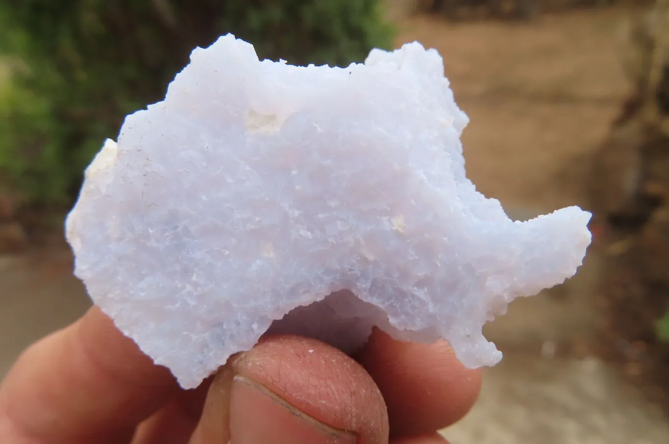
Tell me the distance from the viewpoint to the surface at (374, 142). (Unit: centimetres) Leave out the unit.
9.1
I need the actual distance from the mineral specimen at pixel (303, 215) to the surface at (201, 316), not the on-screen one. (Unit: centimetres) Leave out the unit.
1.7
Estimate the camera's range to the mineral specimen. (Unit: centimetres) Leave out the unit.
9.2
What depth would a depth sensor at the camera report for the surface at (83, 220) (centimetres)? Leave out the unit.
9.5
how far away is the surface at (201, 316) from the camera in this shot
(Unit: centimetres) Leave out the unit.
9.2
